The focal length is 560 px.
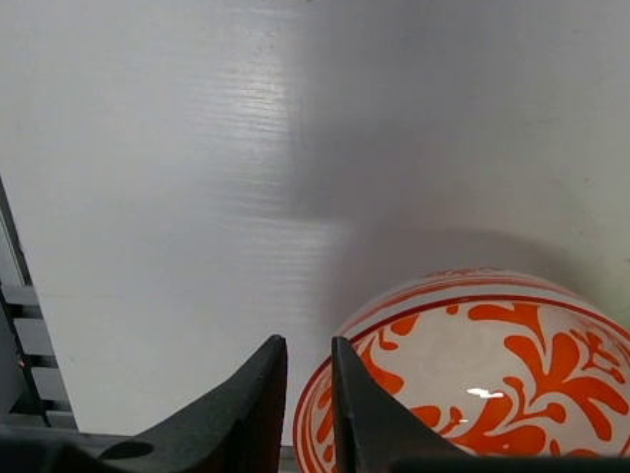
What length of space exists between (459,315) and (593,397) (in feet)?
0.17

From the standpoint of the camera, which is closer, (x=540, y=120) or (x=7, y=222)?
(x=540, y=120)

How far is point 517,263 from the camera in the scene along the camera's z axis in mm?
203

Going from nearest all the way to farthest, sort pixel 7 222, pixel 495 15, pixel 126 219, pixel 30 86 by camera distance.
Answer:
pixel 495 15 < pixel 30 86 < pixel 126 219 < pixel 7 222

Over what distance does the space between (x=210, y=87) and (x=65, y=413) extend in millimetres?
192

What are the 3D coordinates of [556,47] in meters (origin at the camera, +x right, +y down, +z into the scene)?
(0.072, -0.056, 0.168)

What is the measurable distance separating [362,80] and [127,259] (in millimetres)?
110

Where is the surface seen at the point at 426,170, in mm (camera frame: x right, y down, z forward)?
(37, -22, 189)

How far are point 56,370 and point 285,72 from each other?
0.19 metres

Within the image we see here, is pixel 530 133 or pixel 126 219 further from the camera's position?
pixel 126 219

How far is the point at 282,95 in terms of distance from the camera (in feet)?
0.60

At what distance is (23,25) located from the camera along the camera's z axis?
0.18m

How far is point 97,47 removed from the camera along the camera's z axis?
0.18m

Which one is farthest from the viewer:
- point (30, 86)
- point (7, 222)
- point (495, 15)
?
point (7, 222)

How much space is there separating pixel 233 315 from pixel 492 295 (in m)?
0.10

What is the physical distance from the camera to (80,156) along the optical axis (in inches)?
7.76

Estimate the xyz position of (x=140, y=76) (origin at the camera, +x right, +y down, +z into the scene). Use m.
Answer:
(-0.055, -0.050, 0.183)

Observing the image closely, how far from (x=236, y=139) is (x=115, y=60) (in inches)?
1.73

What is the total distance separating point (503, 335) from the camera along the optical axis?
19.9 cm

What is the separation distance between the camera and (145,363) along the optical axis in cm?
24.0

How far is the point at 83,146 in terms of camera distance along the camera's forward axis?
195mm

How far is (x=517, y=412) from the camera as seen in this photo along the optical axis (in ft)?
0.67

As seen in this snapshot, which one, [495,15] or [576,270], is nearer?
[495,15]
